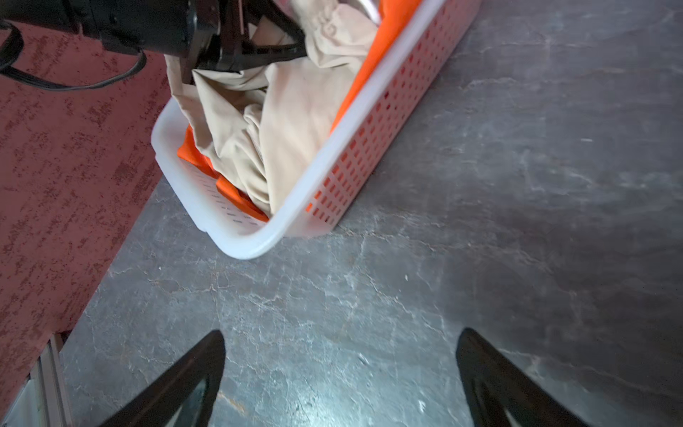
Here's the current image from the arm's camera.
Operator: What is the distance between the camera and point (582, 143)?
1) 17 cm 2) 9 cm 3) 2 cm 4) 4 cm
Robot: 1
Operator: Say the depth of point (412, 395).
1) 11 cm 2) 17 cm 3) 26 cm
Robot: 2
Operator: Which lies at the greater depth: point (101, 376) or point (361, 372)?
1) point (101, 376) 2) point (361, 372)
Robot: 1
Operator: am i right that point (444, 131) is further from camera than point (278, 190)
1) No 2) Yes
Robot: 2
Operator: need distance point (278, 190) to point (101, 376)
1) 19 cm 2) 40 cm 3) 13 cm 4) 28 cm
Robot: 2
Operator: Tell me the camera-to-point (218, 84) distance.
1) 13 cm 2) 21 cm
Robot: 2
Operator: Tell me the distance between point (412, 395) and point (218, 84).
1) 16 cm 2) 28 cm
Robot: 2
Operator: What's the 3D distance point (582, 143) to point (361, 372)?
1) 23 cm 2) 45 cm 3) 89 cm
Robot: 1
